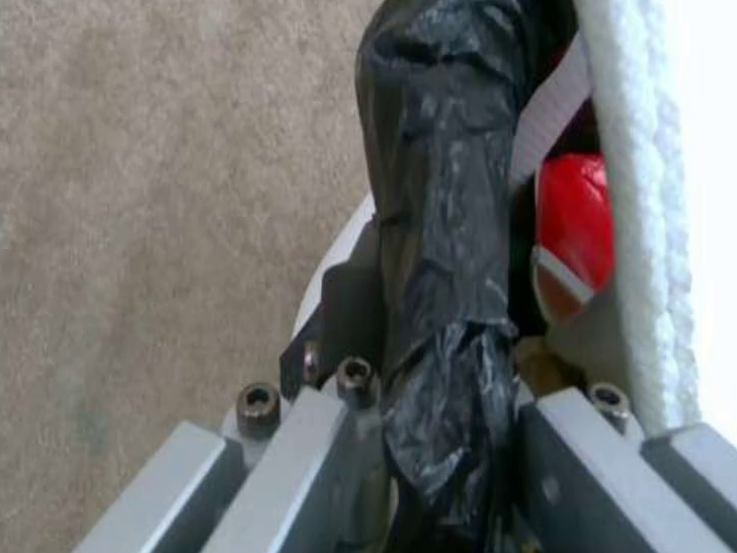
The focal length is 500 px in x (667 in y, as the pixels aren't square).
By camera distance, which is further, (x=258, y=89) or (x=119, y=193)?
(x=258, y=89)

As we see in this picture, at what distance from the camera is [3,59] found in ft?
1.21

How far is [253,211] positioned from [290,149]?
0.198 feet

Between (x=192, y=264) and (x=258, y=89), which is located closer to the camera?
(x=192, y=264)

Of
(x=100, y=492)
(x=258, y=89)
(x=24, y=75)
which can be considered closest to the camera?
(x=100, y=492)

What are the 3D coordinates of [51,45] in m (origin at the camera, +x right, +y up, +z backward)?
(-0.257, 0.141, -0.386)

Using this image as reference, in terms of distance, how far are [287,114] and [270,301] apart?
0.460 ft

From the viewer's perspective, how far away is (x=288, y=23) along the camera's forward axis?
48.9 cm

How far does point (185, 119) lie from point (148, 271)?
109mm

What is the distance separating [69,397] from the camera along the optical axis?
330mm

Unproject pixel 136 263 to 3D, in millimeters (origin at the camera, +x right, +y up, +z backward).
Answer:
(-177, 7, -370)

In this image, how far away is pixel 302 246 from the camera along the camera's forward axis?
42.6 cm

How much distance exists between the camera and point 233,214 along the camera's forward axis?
1.347 feet

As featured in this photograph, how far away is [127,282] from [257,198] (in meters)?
0.12

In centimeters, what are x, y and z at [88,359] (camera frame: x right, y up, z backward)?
(-19.6, -4.3, -34.0)

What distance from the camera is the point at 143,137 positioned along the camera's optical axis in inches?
15.64

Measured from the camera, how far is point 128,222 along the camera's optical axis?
0.38m

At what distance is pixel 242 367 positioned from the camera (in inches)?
14.89

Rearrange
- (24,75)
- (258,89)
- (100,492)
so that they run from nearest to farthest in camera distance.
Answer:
(100,492), (24,75), (258,89)

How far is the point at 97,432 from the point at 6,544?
0.220 feet

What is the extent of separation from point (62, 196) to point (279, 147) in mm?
177

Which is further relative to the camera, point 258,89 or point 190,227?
point 258,89

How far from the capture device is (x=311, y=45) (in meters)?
0.49
